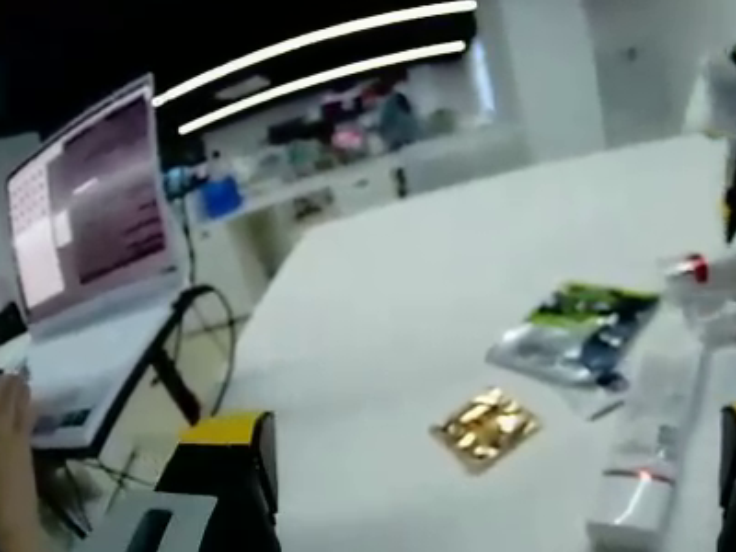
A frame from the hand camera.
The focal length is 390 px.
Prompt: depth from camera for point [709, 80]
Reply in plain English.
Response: 0.195 metres, roughly.

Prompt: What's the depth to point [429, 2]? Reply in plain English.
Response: Roughly 3.678 metres from the viewpoint.

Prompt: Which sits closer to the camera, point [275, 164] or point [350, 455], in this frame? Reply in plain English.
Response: It's point [350, 455].

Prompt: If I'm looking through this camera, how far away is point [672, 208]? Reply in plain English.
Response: Around 0.491 metres.

